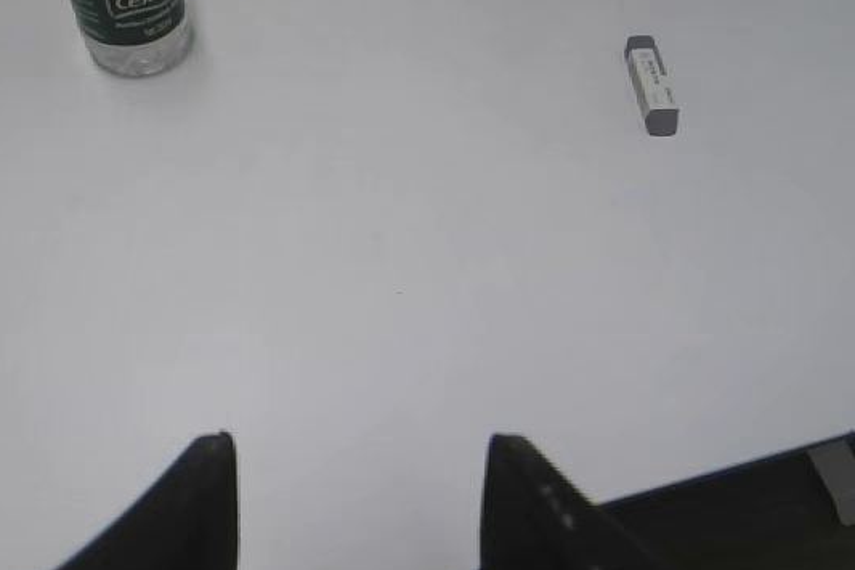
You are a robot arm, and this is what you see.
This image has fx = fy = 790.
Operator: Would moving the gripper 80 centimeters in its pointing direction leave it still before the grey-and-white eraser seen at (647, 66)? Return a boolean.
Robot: False
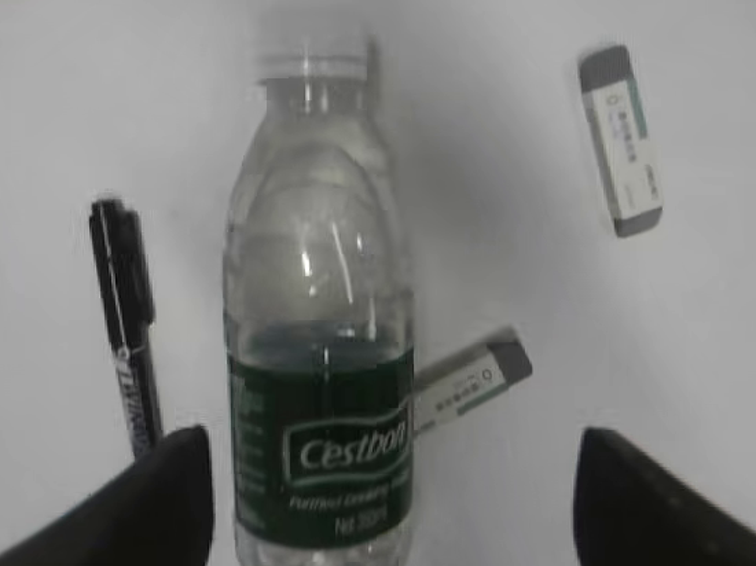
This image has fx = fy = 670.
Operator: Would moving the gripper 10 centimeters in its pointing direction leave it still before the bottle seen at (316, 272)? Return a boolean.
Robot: False
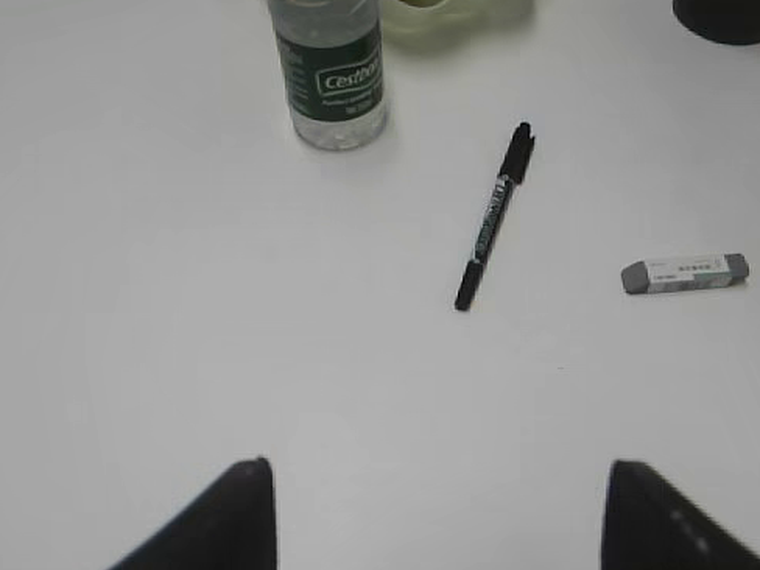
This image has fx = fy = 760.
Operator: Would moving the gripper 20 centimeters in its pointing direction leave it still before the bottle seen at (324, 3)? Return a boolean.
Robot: True
